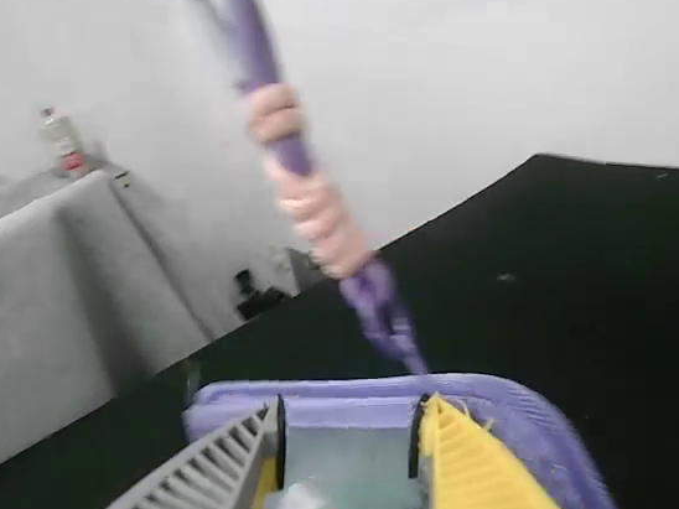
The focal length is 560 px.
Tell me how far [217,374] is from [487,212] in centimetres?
33.5

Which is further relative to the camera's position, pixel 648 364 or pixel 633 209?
pixel 633 209

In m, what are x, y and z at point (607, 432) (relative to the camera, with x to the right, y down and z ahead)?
(0.162, 0.108, 0.350)

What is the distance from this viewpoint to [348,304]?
54.0cm

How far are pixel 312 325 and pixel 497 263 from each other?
183 mm

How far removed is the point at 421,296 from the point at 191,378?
222 millimetres

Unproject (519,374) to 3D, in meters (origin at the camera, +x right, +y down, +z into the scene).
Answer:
(0.128, 0.086, 0.409)

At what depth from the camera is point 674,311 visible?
1.389ft

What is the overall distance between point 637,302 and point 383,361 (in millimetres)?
198

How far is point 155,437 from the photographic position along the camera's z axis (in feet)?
1.471

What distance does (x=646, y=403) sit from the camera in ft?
1.188

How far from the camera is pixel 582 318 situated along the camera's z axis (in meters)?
0.442

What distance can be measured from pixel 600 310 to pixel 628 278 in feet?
0.157

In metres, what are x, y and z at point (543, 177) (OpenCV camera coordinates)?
(0.234, -0.088, 0.660)

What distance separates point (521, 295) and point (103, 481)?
0.365m

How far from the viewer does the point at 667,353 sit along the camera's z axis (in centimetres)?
39.1

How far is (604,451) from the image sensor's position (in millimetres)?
341

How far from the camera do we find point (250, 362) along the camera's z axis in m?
0.501

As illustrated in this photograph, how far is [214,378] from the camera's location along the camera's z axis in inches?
19.45
